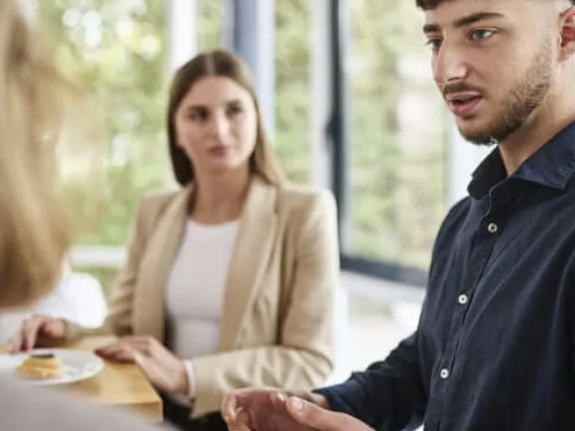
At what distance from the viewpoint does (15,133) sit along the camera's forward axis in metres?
0.51

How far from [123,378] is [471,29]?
1.04 meters

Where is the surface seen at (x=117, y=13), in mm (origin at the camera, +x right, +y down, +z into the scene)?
(-702, -836, 3585)

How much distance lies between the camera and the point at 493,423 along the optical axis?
109cm

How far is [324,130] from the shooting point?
3.21 meters

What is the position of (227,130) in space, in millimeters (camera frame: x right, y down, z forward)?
(-160, -224, 2288)

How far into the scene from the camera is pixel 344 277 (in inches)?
123

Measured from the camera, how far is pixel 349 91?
3138 millimetres

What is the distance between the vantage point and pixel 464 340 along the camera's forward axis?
3.78 ft

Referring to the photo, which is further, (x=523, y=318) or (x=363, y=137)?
(x=363, y=137)

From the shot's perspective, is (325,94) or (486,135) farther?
(325,94)

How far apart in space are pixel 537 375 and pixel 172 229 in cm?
146

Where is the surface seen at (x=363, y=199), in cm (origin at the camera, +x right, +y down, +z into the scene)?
(27, -6, 311)

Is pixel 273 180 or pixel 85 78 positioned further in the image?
pixel 273 180

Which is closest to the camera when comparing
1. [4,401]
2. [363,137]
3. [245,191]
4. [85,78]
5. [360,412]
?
[4,401]

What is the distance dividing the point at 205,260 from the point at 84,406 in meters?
1.82

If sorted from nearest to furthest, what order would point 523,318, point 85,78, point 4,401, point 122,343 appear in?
point 4,401
point 85,78
point 523,318
point 122,343

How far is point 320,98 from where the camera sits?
3.20m

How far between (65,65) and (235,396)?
2.80ft

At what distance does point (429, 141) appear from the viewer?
265cm

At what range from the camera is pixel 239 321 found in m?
2.17

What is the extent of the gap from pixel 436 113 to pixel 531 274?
157 cm

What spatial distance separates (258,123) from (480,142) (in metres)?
1.16
